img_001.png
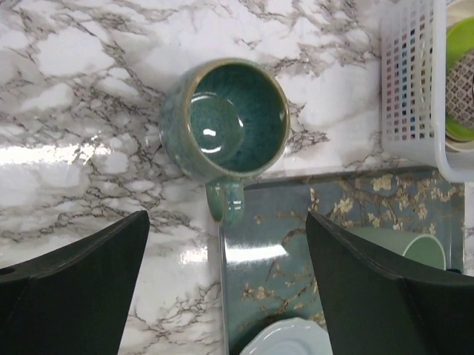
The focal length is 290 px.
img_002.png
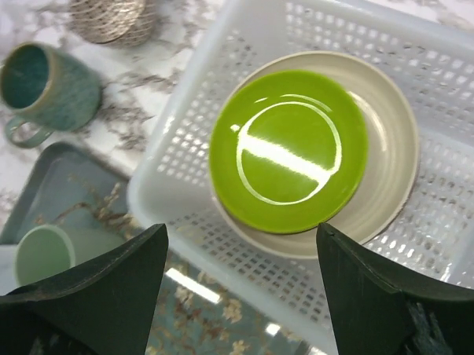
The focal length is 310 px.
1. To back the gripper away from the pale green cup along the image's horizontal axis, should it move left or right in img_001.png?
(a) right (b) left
b
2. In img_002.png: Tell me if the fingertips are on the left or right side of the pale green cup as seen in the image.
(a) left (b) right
b
